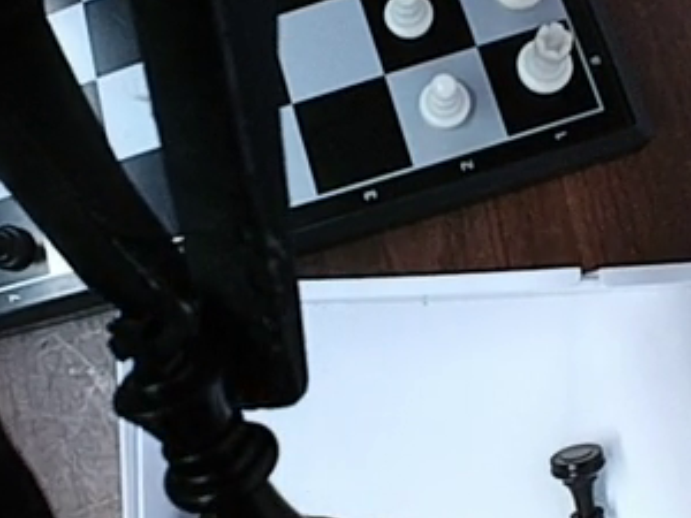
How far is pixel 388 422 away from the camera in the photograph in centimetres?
25.0

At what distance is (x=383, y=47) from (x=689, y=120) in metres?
0.109

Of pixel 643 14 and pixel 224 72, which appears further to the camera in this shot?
pixel 643 14

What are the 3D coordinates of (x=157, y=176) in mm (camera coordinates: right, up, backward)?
(-62, 27, -253)

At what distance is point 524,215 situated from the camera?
254 millimetres

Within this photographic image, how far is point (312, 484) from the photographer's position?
0.251 m

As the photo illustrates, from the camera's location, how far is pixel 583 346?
0.244m

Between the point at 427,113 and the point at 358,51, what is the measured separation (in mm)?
32

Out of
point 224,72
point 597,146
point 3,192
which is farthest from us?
point 3,192

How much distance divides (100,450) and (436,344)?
0.404 ft

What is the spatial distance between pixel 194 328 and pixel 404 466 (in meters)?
0.181

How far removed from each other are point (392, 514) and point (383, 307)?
68 millimetres

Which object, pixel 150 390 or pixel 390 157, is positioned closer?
pixel 150 390

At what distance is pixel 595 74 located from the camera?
0.238m

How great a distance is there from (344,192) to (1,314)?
12.7cm

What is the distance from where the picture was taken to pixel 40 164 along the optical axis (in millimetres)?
90

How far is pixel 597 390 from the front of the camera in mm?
242

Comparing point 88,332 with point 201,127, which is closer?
point 201,127

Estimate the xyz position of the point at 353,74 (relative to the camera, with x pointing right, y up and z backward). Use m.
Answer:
(0.003, 0.059, -0.248)

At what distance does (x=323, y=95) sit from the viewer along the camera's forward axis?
0.815 feet

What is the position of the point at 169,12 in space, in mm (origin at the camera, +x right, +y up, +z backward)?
(-16, 23, -68)

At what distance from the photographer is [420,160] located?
0.243m

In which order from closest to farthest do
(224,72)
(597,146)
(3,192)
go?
(224,72) → (597,146) → (3,192)
